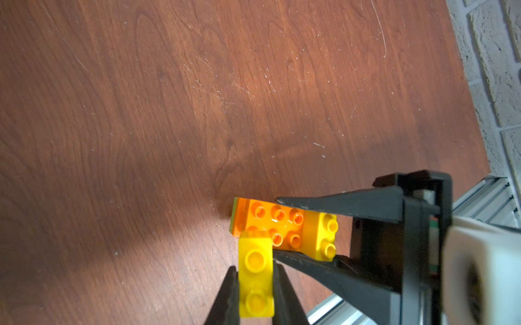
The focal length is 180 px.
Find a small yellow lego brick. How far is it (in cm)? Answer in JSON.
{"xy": [256, 248], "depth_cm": 7.9}
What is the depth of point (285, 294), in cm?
6.5
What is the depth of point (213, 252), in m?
0.184
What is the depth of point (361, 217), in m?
0.117
